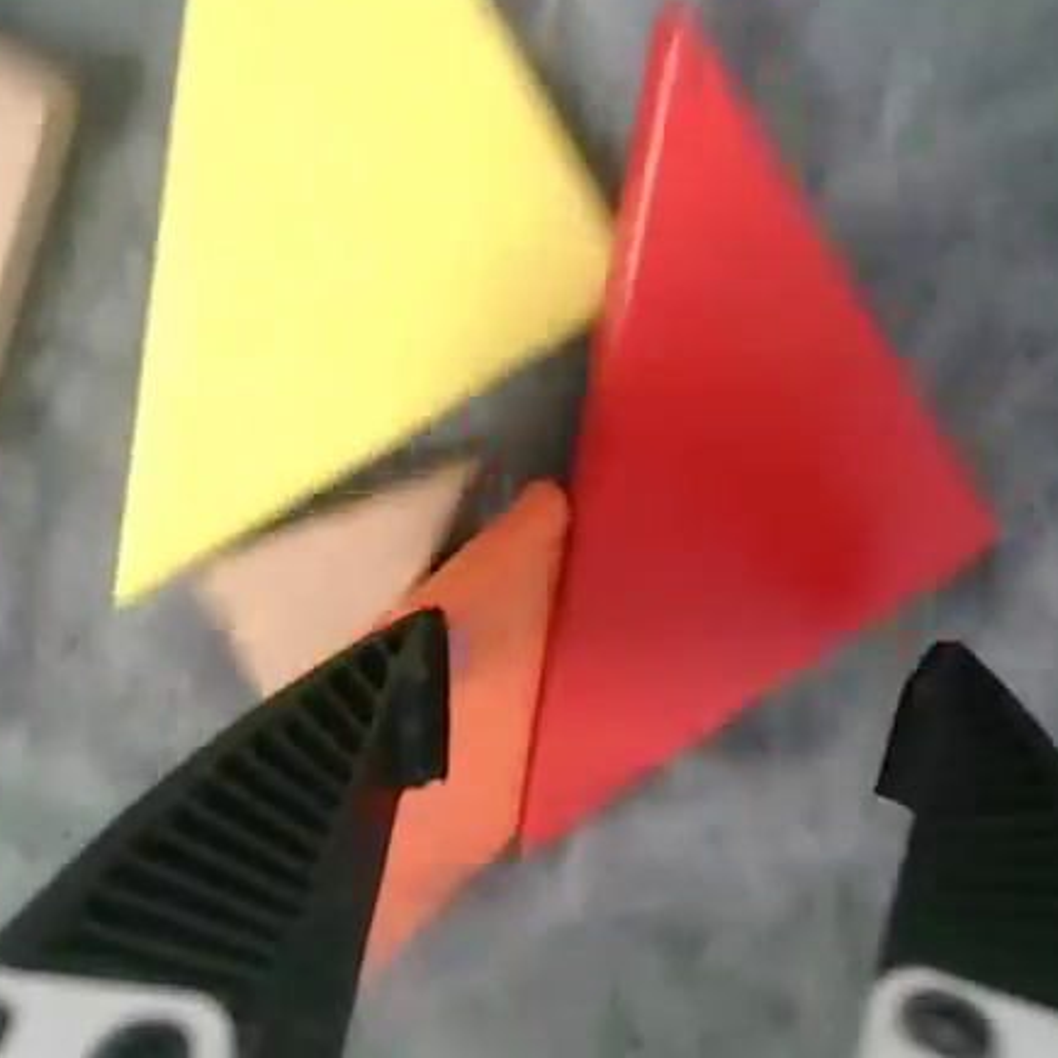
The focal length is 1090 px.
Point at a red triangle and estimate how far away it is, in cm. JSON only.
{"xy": [752, 477], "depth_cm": 11.9}
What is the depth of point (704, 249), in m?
0.110
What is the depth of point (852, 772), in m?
0.142
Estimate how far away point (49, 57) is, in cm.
11.2
